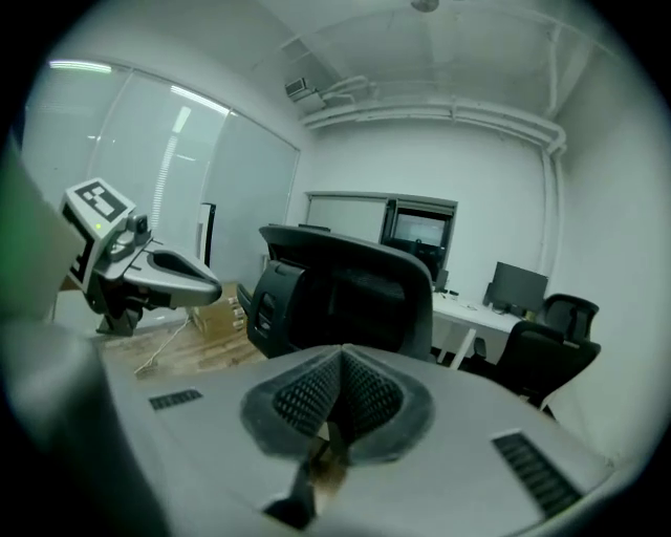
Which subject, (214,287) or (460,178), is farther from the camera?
(460,178)

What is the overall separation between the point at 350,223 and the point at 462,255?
4.800 feet

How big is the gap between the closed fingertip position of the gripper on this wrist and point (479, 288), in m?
1.915

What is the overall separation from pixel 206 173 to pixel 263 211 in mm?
831

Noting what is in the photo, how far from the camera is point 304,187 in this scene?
2333 mm

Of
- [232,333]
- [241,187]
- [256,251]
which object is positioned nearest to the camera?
[232,333]

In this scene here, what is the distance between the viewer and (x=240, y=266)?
1.783 m

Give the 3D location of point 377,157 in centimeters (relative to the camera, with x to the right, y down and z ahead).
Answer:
(48.3, -144.2, 180.3)

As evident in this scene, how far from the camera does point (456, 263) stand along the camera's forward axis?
145.2cm

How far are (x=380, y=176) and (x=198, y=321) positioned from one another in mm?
2546

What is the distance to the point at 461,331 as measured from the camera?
4.545 ft

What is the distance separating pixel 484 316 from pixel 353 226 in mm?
1817

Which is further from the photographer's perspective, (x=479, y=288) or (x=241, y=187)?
(x=241, y=187)

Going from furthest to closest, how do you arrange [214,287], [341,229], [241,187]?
[341,229] > [241,187] > [214,287]

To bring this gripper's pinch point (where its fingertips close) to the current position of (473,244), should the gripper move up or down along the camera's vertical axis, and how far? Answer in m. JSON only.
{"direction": "up", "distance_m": 0.288}

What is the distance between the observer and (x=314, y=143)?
2.194m

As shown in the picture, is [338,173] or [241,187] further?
[338,173]

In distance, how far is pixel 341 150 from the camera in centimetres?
204.5

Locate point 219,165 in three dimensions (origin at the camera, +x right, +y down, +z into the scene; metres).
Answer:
(-1.270, -1.068, 1.229)

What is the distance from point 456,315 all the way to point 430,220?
4.803ft

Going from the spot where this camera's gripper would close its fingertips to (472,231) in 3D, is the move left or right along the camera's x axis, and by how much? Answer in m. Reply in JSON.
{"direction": "right", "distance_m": 1.390}

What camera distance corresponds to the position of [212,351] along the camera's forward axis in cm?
102.2

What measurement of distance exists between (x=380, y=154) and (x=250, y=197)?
5.708ft

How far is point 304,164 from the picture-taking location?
2.187m

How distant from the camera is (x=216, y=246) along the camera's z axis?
1467mm

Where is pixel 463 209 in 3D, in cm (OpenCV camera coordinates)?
(131.9, -62.5, 138.6)

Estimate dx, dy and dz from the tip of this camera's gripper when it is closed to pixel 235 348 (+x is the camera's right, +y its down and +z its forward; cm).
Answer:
(-93.8, 67.5, 105.2)
